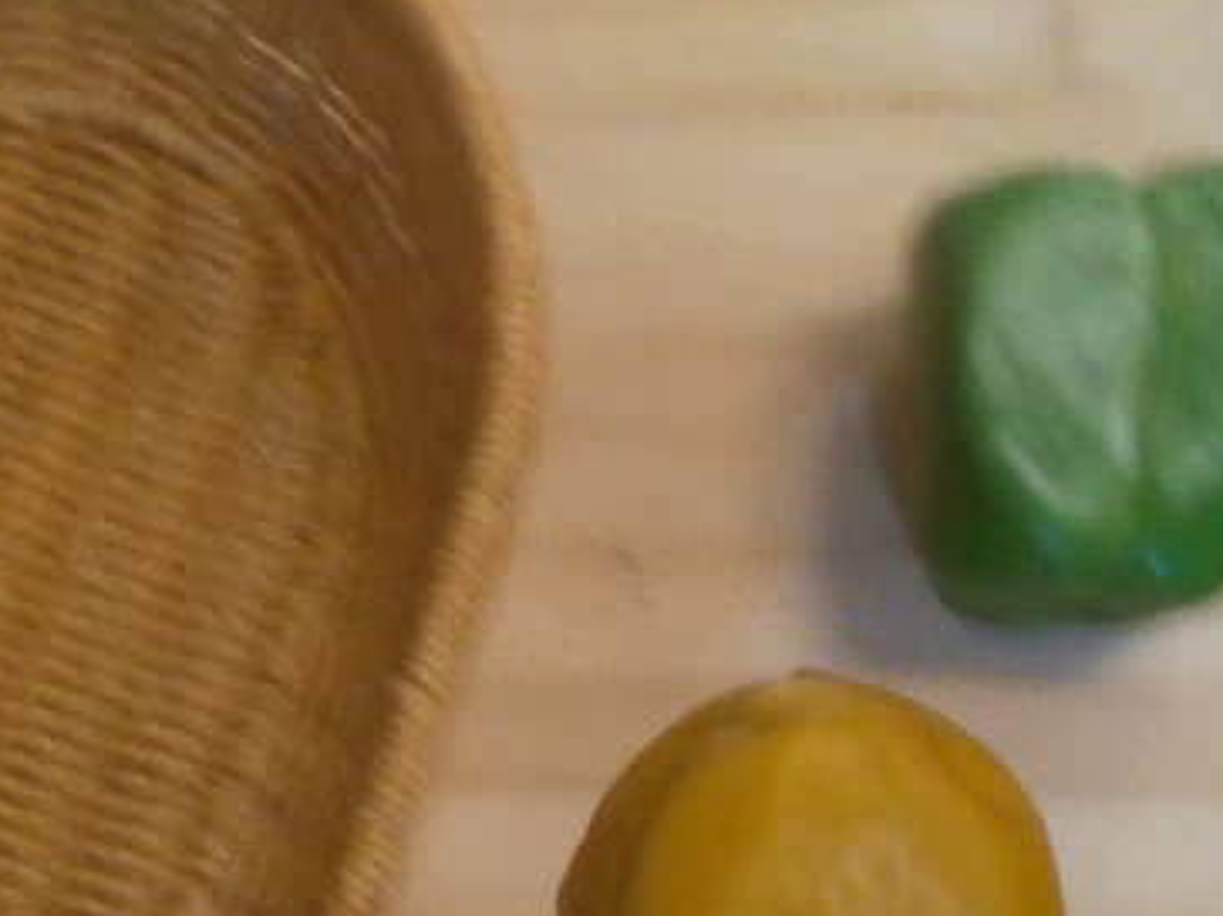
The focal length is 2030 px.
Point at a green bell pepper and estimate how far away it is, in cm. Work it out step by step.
Position in the image: (1110, 324)
Endpoints: (1108, 176), (1108, 617)
Span in pixels = 617 - 176 = 441 px
Physical span ≈ 7.4 cm
Distance = focal length × physical span / span in pixels = 2030 × 7.4 / 441 = 34.1 cm
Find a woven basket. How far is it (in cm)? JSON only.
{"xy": [55, 284], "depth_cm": 43.1}
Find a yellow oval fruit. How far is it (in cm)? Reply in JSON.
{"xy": [810, 897], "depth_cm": 16.6}
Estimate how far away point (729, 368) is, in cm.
40.9
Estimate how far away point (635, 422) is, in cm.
40.9
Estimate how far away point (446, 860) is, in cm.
39.9
